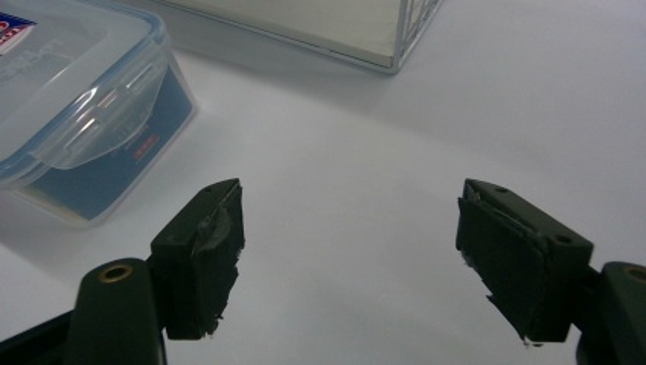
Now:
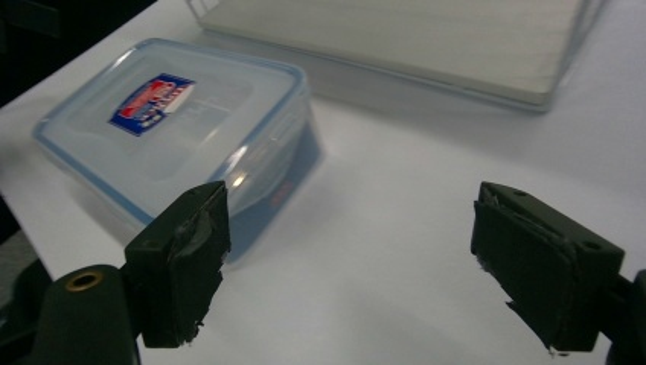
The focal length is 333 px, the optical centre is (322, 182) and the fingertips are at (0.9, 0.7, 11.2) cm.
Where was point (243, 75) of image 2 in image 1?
[93, 19]
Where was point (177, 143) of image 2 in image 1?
[10, 87]
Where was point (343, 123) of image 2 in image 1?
[217, 80]
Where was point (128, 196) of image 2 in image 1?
out of view
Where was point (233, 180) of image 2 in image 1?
[81, 125]
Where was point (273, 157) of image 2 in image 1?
[128, 105]
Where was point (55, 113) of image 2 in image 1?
out of view
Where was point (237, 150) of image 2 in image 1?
[84, 96]
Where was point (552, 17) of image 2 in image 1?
out of view
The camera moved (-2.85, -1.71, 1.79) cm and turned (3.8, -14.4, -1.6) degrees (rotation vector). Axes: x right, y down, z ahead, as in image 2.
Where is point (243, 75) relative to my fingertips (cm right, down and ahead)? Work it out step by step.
Match in image 1: (93, 19)
Lens distortion: small
With the camera's turn undone = (93, 19) rotated by (-3.8, 14.4, 1.6) degrees = (208, 59)
Disparity in x = 208 − 243 = -35 px
Pixels from centre = 208 − 322 = -114 px
Depth = (focal length × move right − pixels from centre × move ahead) / disparity = (333 × (-2.85) − (-114) × 1.79) / (-35) = (-949.05 − (-204.06)) / (-35) = -744.99 / (-35) = 21.3 cm
Right of the camera = (x − centre x) × depth / focal length = (243 − 322) × 21.3 / 333 = -5.1 cm
Down from the camera = (y − centre y) × depth / focal length = (75 − 182) × 21.3 / 333 = -6.8 cm
Offset = (right, down, depth) − fingertips = (-5.1, -6.8, 21.3) − (0.9, 0.7, 11.2) = (-6.0, -7.5, 10.1) cm
Between the fingers? no
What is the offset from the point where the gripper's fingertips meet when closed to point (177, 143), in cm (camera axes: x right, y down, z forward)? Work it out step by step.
Match in image 1: (10, 87)
Lens distortion: small
With the camera's turn undone = (10, 87) rotated by (-3.8, 14.4, 1.6) degrees = (144, 118)
Disparity in x = 144 − 177 = -33 px
Pixels from centre = 144 − 322 = -178 px
Depth = (focal length × move right − pixels from centre × move ahead) / disparity = (333 × (-2.85) − (-178) × 1.79) / (-33) = (-949.05 − (-318.62)) / (-33) = -630.43 / (-33) = 19.1 cm
Right of the camera = (x − centre x) × depth / focal length = (177 − 322) × 19.1 / 333 = -8.3 cm
Down from the camera = (y − centre y) × depth / focal length = (143 − 182) × 19.1 / 333 = -2.2 cm
Offset = (right, down, depth) − fingertips = (-8.3, -2.2, 19.1) − (0.9, 0.7, 11.2) = (-9.2, -2.9, 7.9) cm
Between the fingers? no
